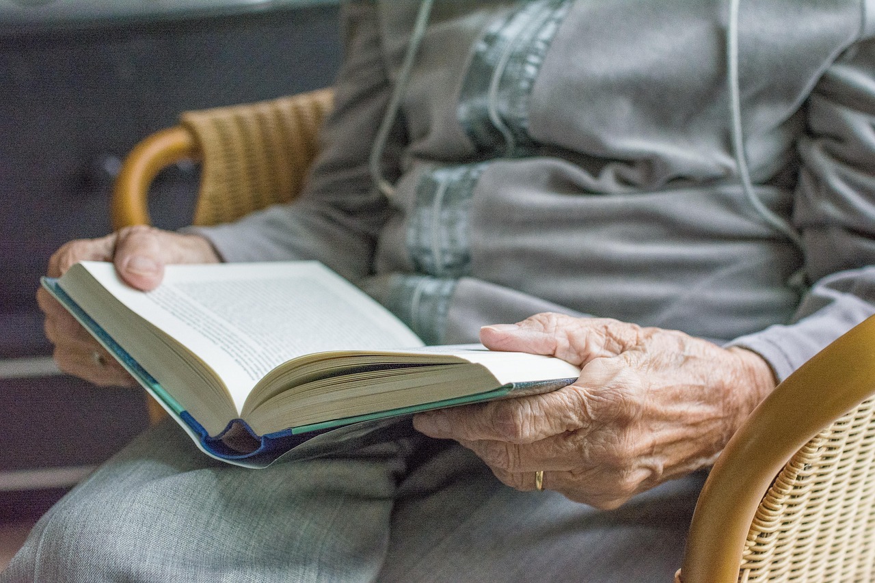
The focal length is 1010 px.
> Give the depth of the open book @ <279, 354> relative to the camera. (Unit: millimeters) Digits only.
482
